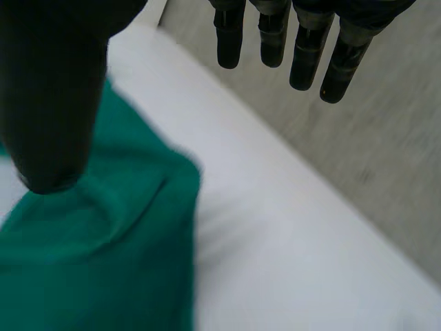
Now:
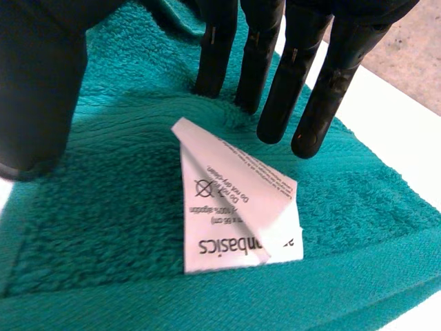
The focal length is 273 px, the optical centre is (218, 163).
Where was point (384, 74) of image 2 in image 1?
[353, 200]
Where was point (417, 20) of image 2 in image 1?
[382, 160]
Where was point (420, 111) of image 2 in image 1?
[376, 256]
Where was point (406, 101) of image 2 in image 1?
[363, 242]
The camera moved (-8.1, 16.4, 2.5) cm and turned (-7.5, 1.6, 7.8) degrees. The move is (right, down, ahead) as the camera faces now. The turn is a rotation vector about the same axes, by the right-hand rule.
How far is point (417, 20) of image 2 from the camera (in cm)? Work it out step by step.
Same point in image 1: (382, 160)
Lens distortion: small
With the camera's turn undone = (382, 160) rotated by (7.5, -1.6, -7.8) degrees = (370, 103)
Parallax in y = 103 - 20 = 83 px
Pixels from centre = 103 - 163 = -60 px
Depth = (focal length · move down - pixels from centre · move ahead) / parallax = (273 · 16.4 - (-60) · 2.5) / 83 = (4477.2 - (-150)) / 83 = 4627.2 / 83 = 55.7 cm
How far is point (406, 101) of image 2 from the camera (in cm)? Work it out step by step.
Same point in image 1: (363, 242)
Lens distortion: small
With the camera's turn undone = (363, 242) rotated by (7.5, -1.6, -7.8) degrees = (357, 185)
Parallax in y = 185 - 101 = 84 px
Pixels from centre = 185 - 163 = 22 px
Depth = (focal length · move down - pixels from centre · move ahead) / parallax = (273 · 16.4 - 22 · 2.5) / 84 = (4477.2 - 55) / 84 = 4422.2 / 84 = 52.6 cm
